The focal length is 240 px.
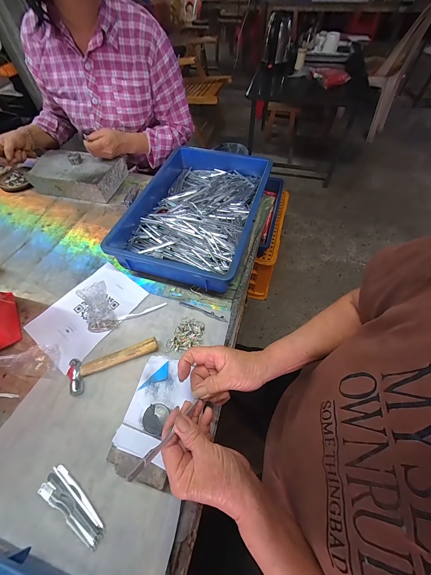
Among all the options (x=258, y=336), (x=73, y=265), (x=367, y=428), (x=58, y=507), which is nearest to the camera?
(x=367, y=428)

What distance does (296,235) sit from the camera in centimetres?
128.9

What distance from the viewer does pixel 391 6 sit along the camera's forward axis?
1.20m

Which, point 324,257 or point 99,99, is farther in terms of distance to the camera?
point 324,257

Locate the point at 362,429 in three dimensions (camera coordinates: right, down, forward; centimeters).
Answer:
(13.2, 12.7, 21.7)

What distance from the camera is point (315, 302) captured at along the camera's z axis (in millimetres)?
1075

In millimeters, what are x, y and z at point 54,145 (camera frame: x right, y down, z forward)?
(-524, -464, 791)

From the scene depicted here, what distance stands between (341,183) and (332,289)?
30.11 inches

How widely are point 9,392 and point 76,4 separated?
2.617 ft

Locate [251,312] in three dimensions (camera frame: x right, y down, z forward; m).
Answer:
(0.162, 0.113, 1.089)

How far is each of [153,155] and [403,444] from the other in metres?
0.86

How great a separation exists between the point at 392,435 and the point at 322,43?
1621 mm

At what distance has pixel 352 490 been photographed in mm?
204

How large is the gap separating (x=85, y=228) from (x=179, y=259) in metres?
0.30

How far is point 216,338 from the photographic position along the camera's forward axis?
46.1 cm

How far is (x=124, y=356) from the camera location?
0.44 metres

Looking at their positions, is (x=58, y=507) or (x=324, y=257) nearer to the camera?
(x=58, y=507)

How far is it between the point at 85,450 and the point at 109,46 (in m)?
0.87

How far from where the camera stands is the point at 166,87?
683mm

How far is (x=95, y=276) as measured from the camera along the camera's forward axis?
0.55 m

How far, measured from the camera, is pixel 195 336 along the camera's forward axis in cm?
46.8

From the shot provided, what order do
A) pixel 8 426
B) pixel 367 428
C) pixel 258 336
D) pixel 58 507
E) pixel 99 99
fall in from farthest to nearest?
pixel 258 336 → pixel 99 99 → pixel 8 426 → pixel 58 507 → pixel 367 428

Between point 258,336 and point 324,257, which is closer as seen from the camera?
point 258,336
